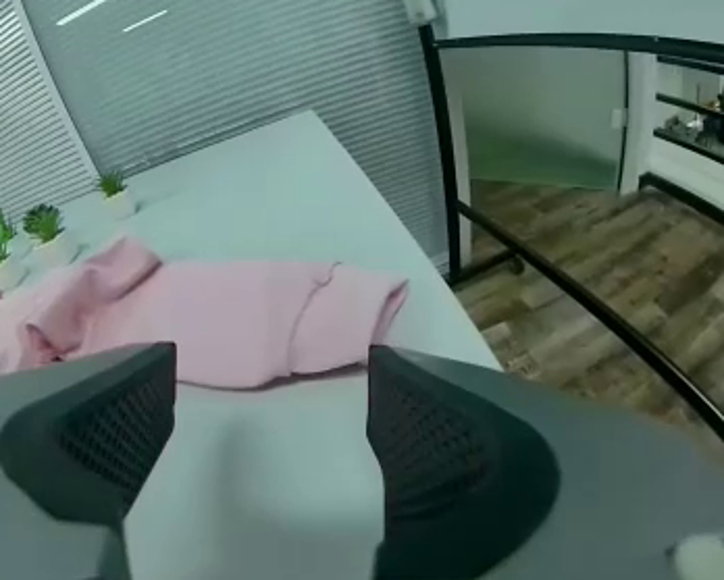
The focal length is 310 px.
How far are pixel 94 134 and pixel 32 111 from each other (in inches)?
9.18

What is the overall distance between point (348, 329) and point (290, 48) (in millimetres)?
791

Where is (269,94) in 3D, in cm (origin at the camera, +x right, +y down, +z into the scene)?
(-22.5, -51.0, 69.5)

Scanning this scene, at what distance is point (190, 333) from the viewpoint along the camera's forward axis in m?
0.207

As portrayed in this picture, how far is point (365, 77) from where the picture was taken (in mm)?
741

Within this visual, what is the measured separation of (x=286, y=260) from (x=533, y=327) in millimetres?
976

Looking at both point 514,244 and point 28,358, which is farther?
point 514,244

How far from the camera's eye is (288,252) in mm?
261

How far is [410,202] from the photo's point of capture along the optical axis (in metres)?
1.039

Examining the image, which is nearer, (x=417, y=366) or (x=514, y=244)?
(x=417, y=366)

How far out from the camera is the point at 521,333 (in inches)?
39.21

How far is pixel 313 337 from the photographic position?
184mm

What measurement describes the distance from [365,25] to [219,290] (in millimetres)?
810

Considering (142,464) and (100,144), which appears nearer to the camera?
(142,464)

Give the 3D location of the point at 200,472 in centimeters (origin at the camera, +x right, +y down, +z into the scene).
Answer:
(-7.0, 9.4, 13.8)

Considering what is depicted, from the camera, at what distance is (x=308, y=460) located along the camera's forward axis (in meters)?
0.142

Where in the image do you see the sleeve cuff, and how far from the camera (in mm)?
[360, 294], 191 mm

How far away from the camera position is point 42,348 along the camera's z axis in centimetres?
17.2
